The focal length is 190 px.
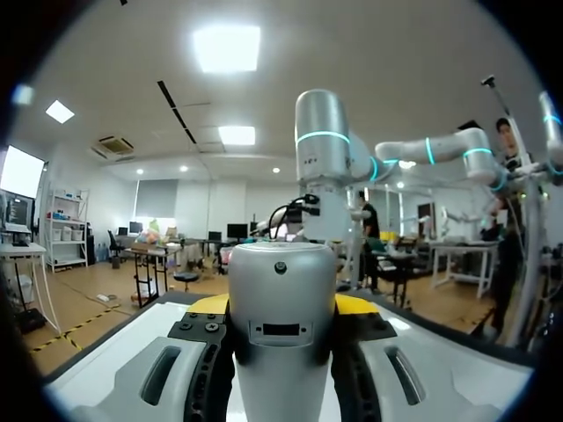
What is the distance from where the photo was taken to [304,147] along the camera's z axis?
293mm

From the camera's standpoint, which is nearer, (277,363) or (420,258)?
(277,363)

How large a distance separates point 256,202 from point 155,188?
2.91 m

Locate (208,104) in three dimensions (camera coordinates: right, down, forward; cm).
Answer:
(-106.1, -154.8, 204.4)

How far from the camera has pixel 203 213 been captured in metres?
4.53

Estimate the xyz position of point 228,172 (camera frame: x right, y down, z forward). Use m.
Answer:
(-1.482, -1.153, 4.556)

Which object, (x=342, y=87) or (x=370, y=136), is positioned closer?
(x=342, y=87)

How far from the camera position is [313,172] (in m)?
0.28

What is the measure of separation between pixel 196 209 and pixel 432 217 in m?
6.56

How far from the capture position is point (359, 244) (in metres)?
2.08

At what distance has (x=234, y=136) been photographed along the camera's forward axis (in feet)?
9.79

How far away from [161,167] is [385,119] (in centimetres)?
481.9

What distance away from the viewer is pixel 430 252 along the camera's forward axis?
11.806ft

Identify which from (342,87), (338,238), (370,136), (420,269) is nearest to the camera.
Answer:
(338,238)

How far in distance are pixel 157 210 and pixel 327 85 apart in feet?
15.62

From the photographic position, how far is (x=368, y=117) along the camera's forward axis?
7.617 ft

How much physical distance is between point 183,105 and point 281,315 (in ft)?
9.35

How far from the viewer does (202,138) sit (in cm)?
295.6

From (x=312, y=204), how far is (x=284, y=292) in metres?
0.22

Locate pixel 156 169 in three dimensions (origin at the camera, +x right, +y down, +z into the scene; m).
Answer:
(-3.287, -1.224, 3.786)

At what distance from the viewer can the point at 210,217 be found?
4572 mm

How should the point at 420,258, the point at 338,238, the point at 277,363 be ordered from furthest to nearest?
the point at 420,258 > the point at 338,238 > the point at 277,363
